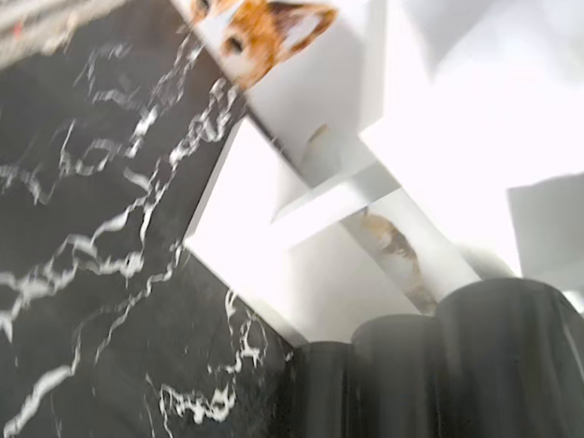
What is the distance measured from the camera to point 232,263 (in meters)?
0.38

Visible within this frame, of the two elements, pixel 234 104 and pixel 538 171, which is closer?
pixel 538 171

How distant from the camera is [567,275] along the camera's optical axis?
0.42 metres

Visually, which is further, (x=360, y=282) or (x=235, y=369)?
(x=360, y=282)

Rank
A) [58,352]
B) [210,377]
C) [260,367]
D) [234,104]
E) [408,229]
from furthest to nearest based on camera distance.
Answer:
[408,229], [234,104], [260,367], [210,377], [58,352]

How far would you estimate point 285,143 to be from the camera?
55.5cm

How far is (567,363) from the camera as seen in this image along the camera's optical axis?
274 millimetres

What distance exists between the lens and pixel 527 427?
25.4 centimetres

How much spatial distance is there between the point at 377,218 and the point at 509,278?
27.3 cm

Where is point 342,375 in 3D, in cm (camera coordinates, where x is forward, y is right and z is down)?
(33.7, 3.1, 9.8)

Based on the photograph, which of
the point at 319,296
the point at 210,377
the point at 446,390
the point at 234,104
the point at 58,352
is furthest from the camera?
the point at 234,104

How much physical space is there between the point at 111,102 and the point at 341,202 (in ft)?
0.61

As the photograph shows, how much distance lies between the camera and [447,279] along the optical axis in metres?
0.60

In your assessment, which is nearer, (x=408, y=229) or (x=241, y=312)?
(x=241, y=312)

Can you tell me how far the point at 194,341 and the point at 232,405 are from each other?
49mm

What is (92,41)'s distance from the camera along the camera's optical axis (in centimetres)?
37.7

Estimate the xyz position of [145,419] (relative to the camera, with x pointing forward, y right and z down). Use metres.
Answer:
(0.276, -0.086, 0.110)

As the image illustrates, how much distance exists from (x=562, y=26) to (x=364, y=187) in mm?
139

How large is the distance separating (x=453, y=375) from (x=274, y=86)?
33.4cm

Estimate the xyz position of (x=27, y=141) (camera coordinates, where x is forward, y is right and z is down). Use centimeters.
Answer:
(29.3, -16.3, -4.5)

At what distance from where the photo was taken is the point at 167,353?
310mm

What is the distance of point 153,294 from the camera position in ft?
1.05
